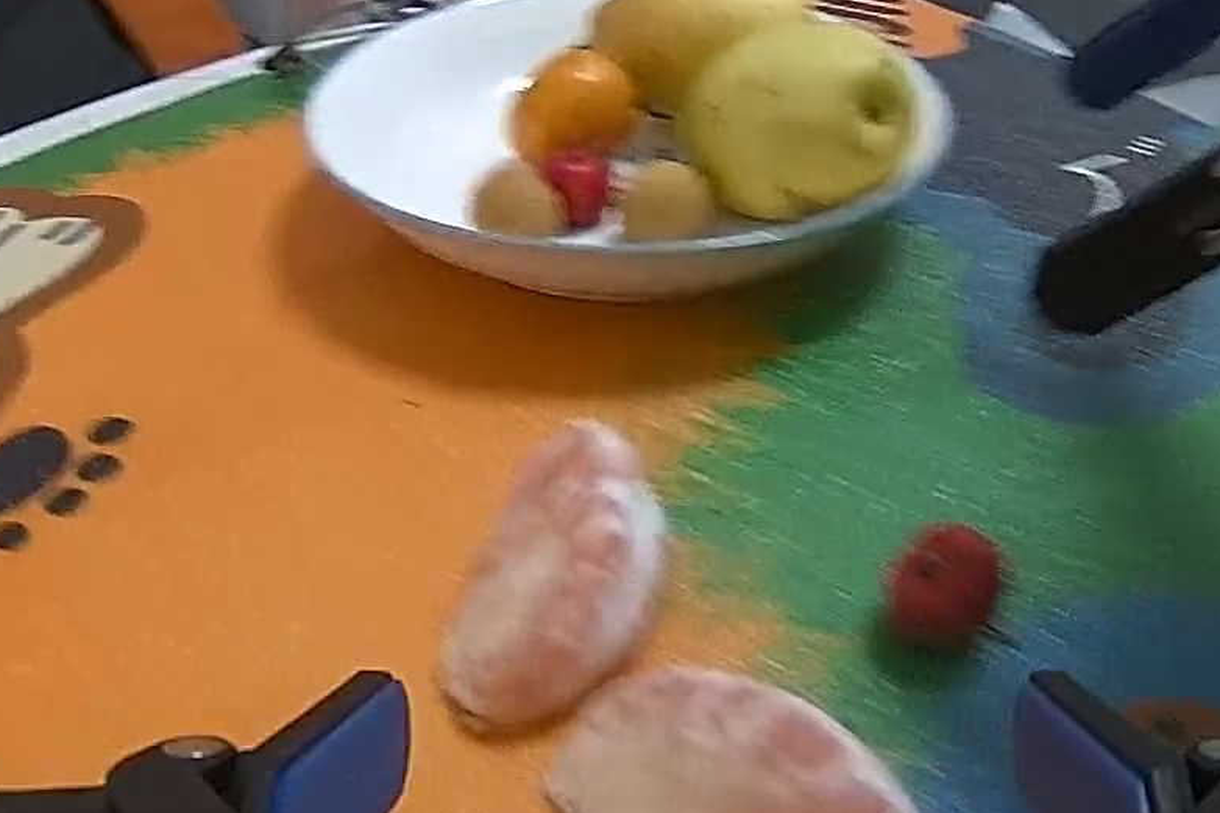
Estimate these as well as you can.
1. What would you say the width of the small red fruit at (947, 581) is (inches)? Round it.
1 in
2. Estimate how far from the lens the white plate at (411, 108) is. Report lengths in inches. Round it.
15 in
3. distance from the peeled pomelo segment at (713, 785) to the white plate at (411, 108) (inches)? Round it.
11 in
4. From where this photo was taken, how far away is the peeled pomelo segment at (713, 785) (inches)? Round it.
8 in
